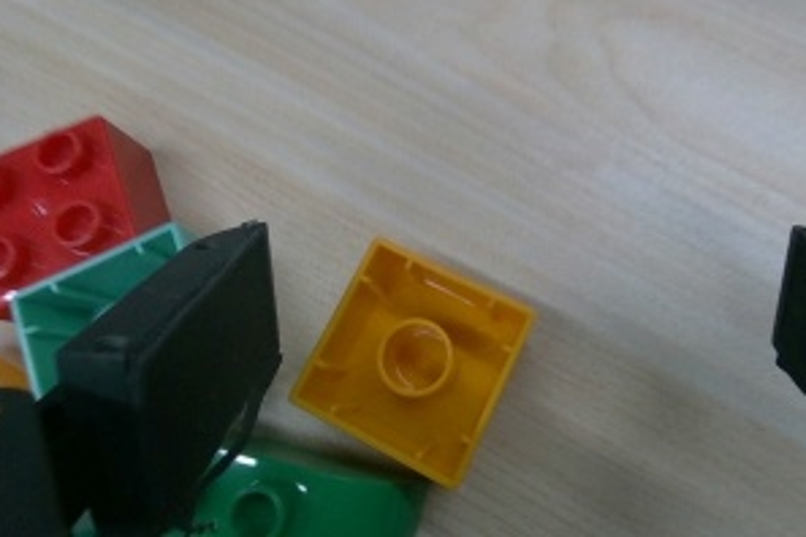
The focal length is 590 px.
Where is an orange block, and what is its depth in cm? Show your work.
Position in the image: (405, 372)
Opposite edges: (372, 446), (458, 274)
Size in the image = sqrt((458 - 372)^2 + (446 - 274)^2) = 192 px
Actual size: about 3.2 cm
Distance from the camera = focal length * actual size / size in the image = 590 * 3.2 / 192 = 9.8 cm
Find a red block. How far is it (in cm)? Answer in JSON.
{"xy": [58, 199], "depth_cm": 11.5}
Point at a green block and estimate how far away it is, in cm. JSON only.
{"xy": [66, 299], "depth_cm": 10.9}
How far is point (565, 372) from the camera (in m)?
0.121
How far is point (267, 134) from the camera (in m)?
0.139
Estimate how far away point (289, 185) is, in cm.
13.5
